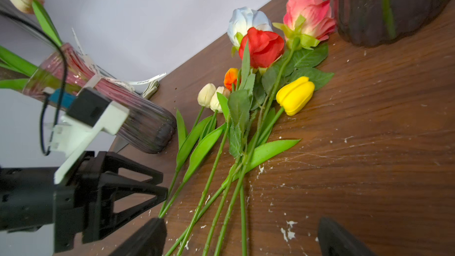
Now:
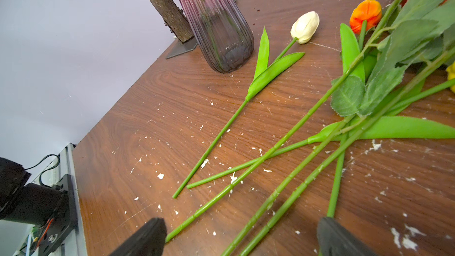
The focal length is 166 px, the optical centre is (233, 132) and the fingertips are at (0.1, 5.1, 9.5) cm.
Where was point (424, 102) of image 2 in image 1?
[278, 125]
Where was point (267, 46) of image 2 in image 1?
[182, 120]
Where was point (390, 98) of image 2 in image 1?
[255, 133]
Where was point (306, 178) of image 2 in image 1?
[224, 219]
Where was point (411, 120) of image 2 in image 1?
[270, 144]
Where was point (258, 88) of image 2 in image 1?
[184, 157]
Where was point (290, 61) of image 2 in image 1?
[202, 126]
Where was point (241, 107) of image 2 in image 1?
[174, 179]
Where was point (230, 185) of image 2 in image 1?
[177, 254]
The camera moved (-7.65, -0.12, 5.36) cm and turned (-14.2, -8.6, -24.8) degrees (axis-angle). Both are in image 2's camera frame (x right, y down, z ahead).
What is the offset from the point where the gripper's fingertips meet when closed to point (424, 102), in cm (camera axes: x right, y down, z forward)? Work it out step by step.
Same point in image 1: (278, 125)
Lens distortion: small
With the camera's turn undone = (278, 125) rotated by (14.2, 8.6, 24.8) degrees = (315, 110)
Shift in x = 315 − 424 = -109 px
Pixels from centre = 315 − 233 = 82 px
Depth = (focal length × move right − pixels from centre × move ahead) / shift = (166 × (-7.65) − 82 × 5.36) / (-109) = (-1269.9 − 439.52) / (-109) = -1709.42 / (-109) = 15.7 cm
Right of the camera = (x − centre x) × depth / focal length = (424 − 233) × 15.7 / 166 = 18.1 cm
Down from the camera = (y − centre y) × depth / focal length = (102 − 132) × 15.7 / 166 = -2.8 cm
Offset = (right, down, depth) − fingertips = (18.1, -2.8, 15.7) − (0.1, 5.1, 9.5) = (18.0, -7.9, 6.2) cm
Between the fingers? no
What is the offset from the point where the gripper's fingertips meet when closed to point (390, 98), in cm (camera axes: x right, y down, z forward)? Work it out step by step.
Same point in image 1: (255, 133)
Lens distortion: small
With the camera's turn undone = (255, 133) rotated by (14.2, 8.6, 24.8) degrees = (288, 107)
Shift in x = 288 − 390 = -102 px
Pixels from centre = 288 − 233 = 55 px
Depth = (focal length × move right − pixels from centre × move ahead) / shift = (166 × (-7.65) − 55 × 5.36) / (-102) = (-1269.9 − 294.8) / (-102) = -1564.7 / (-102) = 15.3 cm
Right of the camera = (x − centre x) × depth / focal length = (390 − 233) × 15.3 / 166 = 14.5 cm
Down from the camera = (y − centre y) × depth / focal length = (98 − 132) × 15.3 / 166 = -3.1 cm
Offset = (right, down, depth) − fingertips = (14.5, -3.1, 15.3) − (0.1, 5.1, 9.5) = (14.4, -8.2, 5.8) cm
Between the fingers? no
